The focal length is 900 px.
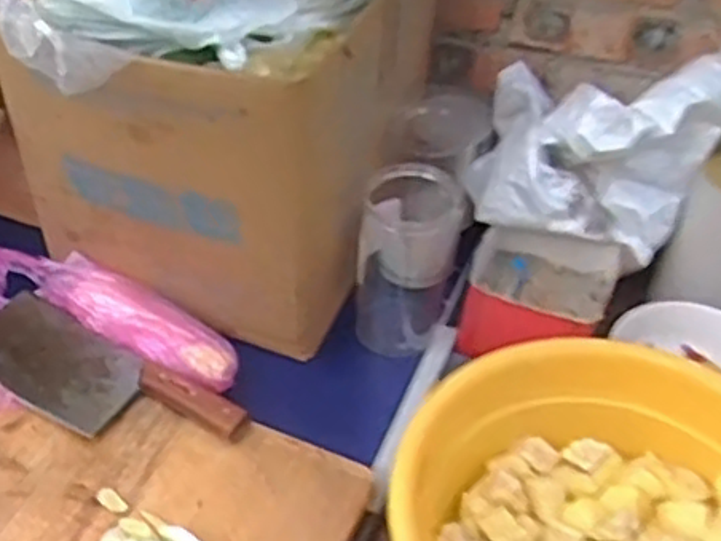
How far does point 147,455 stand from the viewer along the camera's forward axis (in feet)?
2.57

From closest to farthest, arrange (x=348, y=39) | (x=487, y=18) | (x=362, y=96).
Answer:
(x=348, y=39), (x=362, y=96), (x=487, y=18)

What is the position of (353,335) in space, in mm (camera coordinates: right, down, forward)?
(-9, 68, 927)

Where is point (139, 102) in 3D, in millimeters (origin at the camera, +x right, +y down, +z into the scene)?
(-180, -136, 722)

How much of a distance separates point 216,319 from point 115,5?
0.33 meters

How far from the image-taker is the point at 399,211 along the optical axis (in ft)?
2.87

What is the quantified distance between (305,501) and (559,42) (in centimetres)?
52.5

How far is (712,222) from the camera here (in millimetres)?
925

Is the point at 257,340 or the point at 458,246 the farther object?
the point at 458,246

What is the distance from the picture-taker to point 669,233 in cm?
93.2

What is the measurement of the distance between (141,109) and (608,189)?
464 millimetres

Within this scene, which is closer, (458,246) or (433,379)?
(433,379)

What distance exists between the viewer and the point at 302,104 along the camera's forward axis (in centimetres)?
69.7

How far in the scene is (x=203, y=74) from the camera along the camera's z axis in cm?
67.6

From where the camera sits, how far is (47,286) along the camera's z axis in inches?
34.78

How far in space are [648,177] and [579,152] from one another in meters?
0.08

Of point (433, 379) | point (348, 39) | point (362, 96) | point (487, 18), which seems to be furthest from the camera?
point (487, 18)

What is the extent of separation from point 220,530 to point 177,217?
28.2cm

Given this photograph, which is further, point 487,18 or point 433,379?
point 487,18

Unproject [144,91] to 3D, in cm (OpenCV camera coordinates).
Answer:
(-17.2, -14.2, 70.9)

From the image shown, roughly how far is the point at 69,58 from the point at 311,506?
411 millimetres

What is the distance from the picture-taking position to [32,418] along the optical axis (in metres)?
0.80

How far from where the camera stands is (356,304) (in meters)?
0.93
